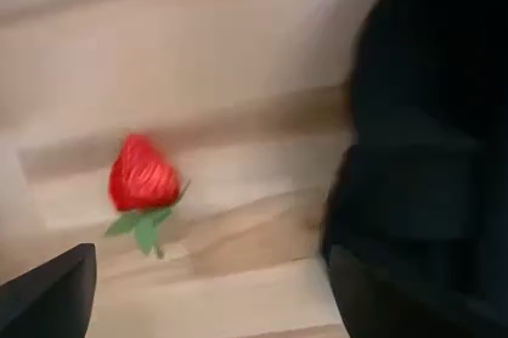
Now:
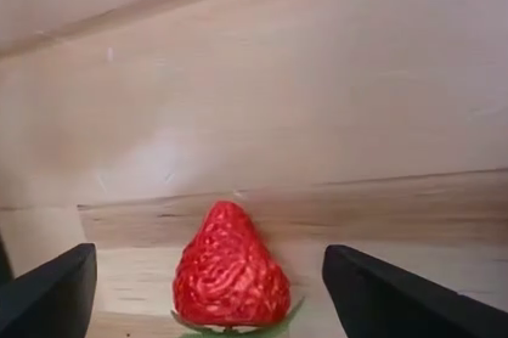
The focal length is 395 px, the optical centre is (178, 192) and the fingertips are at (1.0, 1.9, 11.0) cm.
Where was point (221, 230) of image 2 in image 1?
[135, 151]
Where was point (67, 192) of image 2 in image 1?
[6, 143]
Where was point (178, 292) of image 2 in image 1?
[114, 193]
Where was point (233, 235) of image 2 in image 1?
[143, 153]
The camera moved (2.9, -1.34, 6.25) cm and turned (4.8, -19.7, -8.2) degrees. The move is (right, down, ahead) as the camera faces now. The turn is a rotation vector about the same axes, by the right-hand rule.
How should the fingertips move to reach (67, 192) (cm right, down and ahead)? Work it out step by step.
In image 1: (6, 143)
Lens distortion: small
Corrected for the turn = (6, 143) rotated by (-4.8, 19.7, 8.2) degrees = (157, 166)
Shift in x = 157 - 67 = 90 px
Pixels from centre = 157 - 178 = -21 px
Depth = (focal length × move right - pixels from centre × move ahead) / shift = (395 × 2.9 - (-21) × 6.25) / 90 = (1145.5 - (-131.25)) / 90 = 1276.75 / 90 = 14.2 cm
Right of the camera = (x - centre x) × depth / focal length = (67 - 178) × 14.2 / 395 = -4.0 cm
Down from the camera = (y - centre y) × depth / focal length = (192 - 192) × 14.2 / 395 = 0.0 cm
Offset = (right, down, depth) - fingertips = (-4.0, 0.0, 14.2) - (1.0, 1.9, 11.0) = (-5.0, -1.9, 3.2) cm
Between the fingers? no
